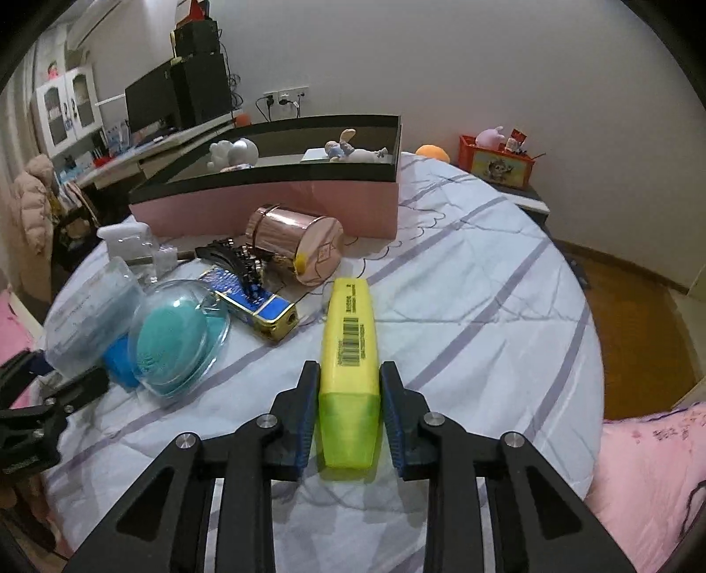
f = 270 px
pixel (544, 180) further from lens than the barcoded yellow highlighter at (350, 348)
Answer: yes
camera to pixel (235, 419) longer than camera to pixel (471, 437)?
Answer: yes
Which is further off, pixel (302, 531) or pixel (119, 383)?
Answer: The more distant is pixel (119, 383).
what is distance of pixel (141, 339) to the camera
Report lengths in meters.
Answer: Depth: 0.116 metres.
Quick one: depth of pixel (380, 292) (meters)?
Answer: It's roughly 0.157 metres from the lens.
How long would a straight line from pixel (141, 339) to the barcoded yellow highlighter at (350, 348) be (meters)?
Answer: Close to 0.113 metres.
